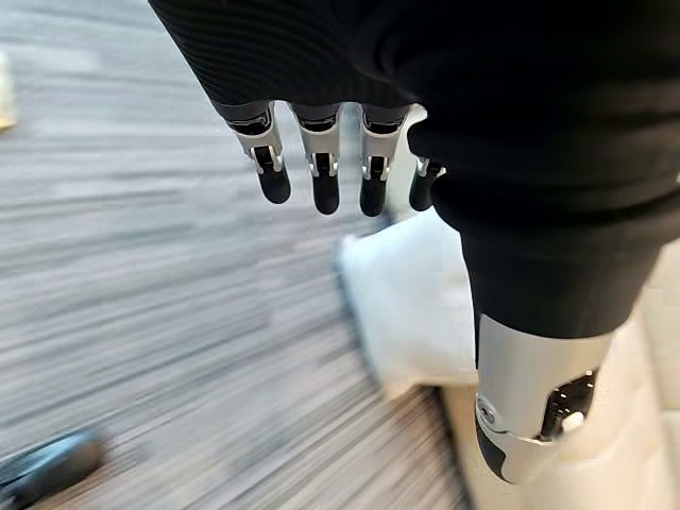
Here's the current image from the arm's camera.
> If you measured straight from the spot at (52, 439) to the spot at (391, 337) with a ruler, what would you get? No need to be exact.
roughly 58 centimetres
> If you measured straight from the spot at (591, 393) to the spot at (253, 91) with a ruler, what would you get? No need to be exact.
roughly 11 centimetres
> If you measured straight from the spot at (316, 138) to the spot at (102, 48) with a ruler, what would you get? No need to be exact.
roughly 66 centimetres
